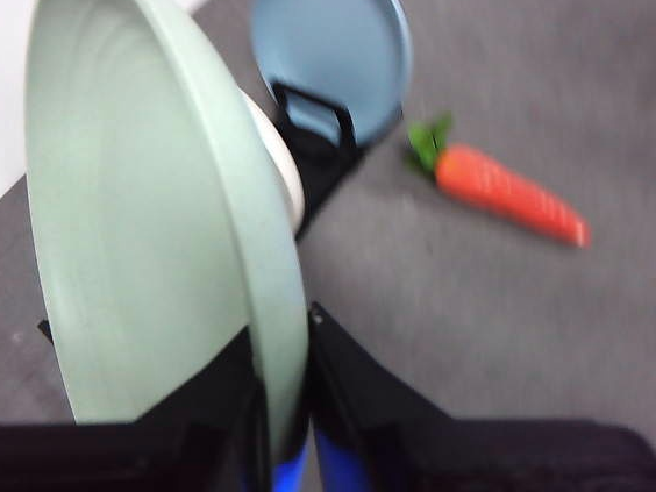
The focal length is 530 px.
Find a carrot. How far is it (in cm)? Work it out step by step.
Pixel: (465, 172)
Endpoints: (411, 125), (562, 240)
Size in the image = sqrt((562 - 411)^2 + (240 - 125)^2) = 190 px
True size ≈ 16.8 cm
Distance from the camera = focal length * true size / size in the image = 530 * 16.8 / 190 = 46.9 cm
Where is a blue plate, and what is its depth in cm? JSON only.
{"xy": [332, 37], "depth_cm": 53.7}
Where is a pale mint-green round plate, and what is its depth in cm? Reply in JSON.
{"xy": [165, 252], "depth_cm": 19.1}
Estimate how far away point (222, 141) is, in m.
0.10
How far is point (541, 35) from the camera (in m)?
0.58
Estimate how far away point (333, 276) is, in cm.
50.8
